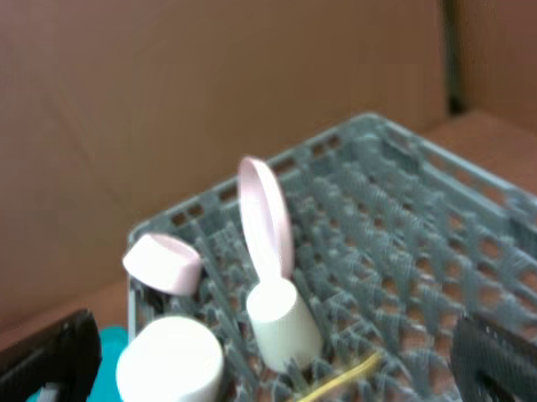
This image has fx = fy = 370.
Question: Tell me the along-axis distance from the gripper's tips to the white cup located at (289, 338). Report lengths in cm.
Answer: 22.4

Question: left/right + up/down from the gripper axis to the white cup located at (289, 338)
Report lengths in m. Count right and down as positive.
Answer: [0.015, 0.232]

